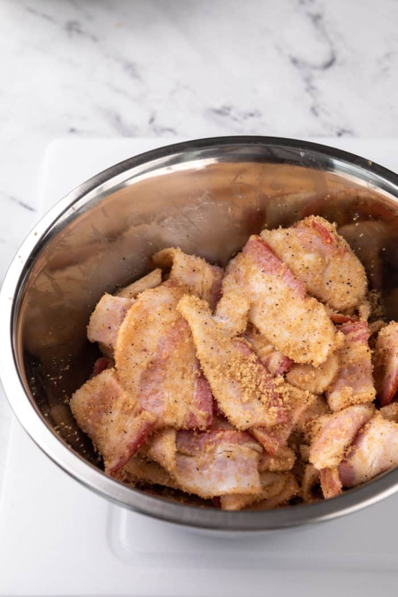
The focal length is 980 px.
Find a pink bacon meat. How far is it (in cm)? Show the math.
Location: (163, 360)
Edges: (142, 293), (184, 427)
Size in pixels = √((184 − 142)² + (427 − 293)²) = 140 px
Actual size ≈ 7.0 cm
Depth = focal length × actual size ÷ size in pixels = 980 × 7.0 ÷ 140 = 49.0 cm
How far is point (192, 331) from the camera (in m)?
0.487
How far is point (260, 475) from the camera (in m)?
0.467
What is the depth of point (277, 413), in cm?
46.9
